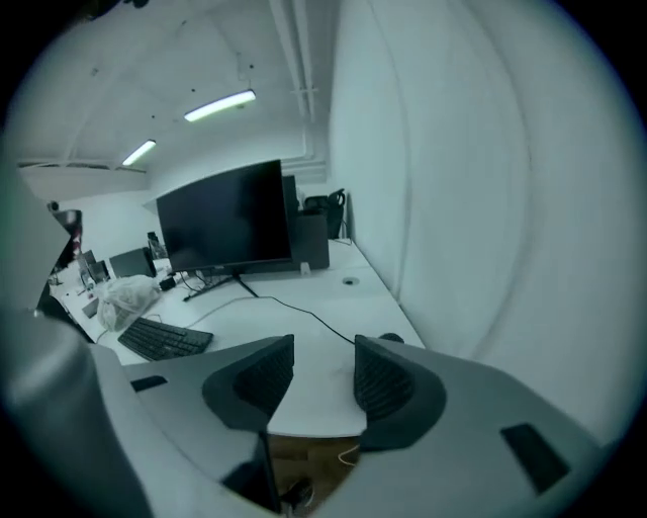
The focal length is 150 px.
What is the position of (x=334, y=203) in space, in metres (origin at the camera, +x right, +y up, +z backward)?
(0.099, 0.533, -1.372)

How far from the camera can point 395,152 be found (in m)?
0.393

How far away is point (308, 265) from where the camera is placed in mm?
659

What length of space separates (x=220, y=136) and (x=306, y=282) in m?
3.814

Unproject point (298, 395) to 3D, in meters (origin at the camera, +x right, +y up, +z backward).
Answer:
(-0.045, -0.243, -0.223)

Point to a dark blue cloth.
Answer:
[390, 338]

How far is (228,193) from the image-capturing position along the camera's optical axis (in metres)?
0.462

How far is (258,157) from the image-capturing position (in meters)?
2.600

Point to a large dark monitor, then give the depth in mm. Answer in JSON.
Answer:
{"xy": [226, 218], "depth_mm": 489}

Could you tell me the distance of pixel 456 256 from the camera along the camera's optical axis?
0.752ft

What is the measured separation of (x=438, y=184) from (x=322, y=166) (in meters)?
3.298

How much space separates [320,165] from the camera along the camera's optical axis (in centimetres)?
293.4

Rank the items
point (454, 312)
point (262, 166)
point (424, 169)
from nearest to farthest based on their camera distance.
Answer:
point (454, 312) < point (424, 169) < point (262, 166)

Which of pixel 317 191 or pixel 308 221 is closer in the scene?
pixel 308 221

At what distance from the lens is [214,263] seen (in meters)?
0.543

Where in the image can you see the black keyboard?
(163,340)

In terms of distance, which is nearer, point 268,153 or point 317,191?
point 268,153

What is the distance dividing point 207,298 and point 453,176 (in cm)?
83.5

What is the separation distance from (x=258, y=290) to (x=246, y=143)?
3393 millimetres

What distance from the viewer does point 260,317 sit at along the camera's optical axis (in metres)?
0.427
